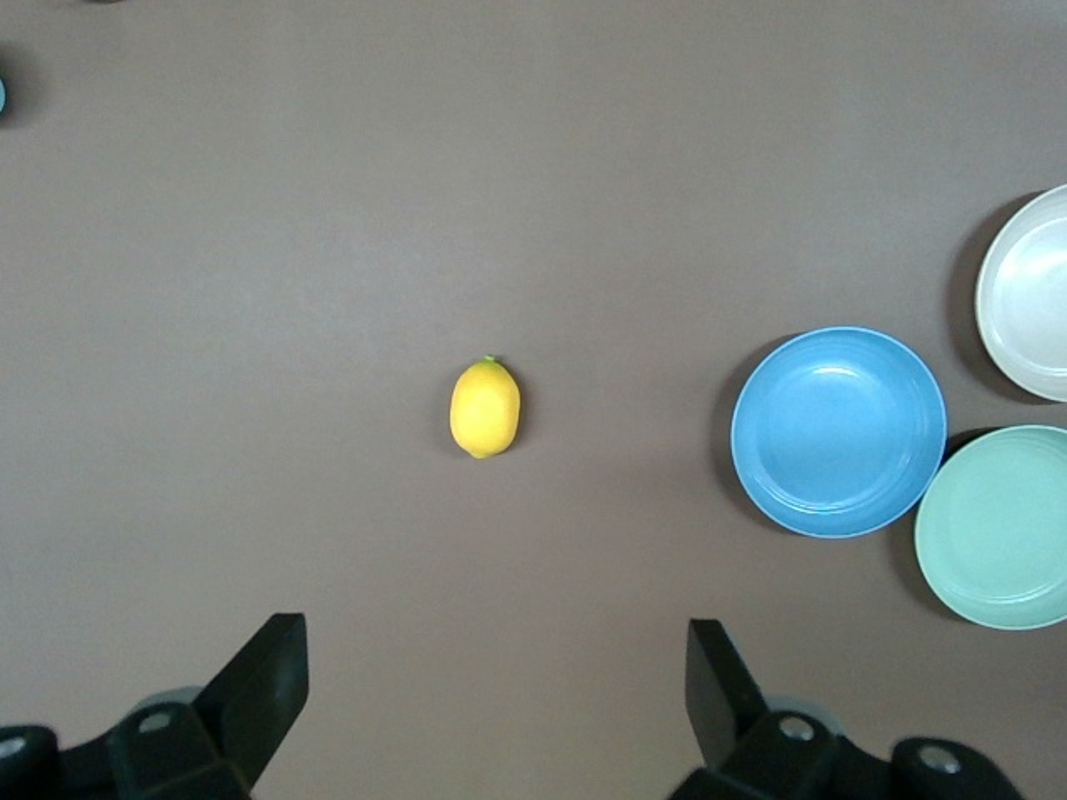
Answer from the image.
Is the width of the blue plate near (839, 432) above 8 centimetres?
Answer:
yes
